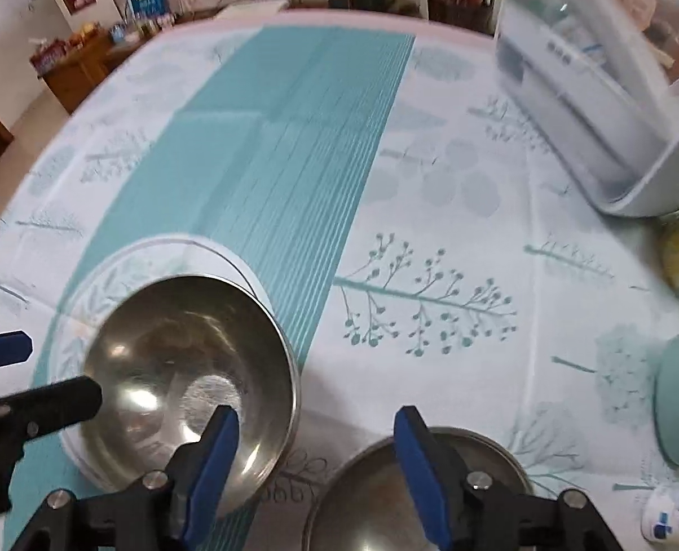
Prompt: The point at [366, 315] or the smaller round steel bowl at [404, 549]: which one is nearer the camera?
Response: smaller round steel bowl at [404, 549]

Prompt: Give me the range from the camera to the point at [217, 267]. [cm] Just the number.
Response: 23.6

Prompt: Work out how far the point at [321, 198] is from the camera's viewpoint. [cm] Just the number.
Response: 26.0

